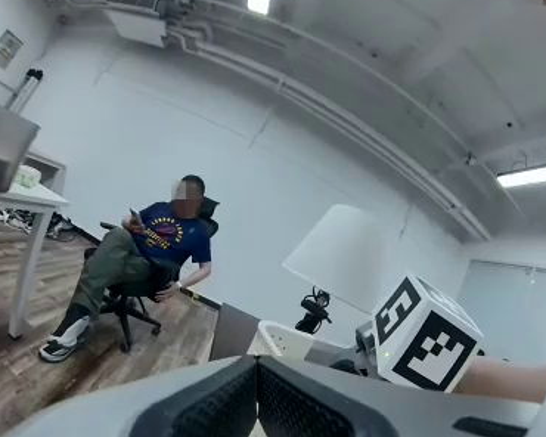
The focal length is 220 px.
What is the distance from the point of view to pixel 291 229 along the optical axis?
109.97 inches

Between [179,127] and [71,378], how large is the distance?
2817mm

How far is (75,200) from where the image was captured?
91.45 inches

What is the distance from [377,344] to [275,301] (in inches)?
106.16

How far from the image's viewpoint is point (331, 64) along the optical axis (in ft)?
8.72

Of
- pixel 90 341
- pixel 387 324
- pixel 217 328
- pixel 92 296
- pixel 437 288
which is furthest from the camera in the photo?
pixel 437 288

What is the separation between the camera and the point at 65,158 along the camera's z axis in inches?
91.65

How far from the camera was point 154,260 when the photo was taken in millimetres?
1174

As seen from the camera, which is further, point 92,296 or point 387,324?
point 92,296

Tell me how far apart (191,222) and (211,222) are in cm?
17.7

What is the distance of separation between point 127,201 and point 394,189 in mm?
3682

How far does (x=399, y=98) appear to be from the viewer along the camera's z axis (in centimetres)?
268.1

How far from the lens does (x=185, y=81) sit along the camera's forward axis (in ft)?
8.99

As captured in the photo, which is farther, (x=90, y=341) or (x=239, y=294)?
(x=239, y=294)

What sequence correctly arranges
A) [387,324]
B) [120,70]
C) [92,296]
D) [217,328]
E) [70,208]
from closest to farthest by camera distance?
[387,324] → [217,328] → [92,296] → [70,208] → [120,70]

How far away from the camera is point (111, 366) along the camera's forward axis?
0.86m

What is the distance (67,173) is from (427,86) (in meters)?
4.92

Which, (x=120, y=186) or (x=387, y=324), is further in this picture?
(x=120, y=186)

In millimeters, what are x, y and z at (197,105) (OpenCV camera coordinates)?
(-977, -1527, 2734)

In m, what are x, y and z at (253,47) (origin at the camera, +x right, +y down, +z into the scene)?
(-0.228, -2.359, 2.710)

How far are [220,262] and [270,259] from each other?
2.041 feet

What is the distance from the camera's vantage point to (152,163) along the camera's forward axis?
255.8cm

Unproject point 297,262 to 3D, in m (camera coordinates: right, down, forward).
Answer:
(0.045, 0.079, 0.399)
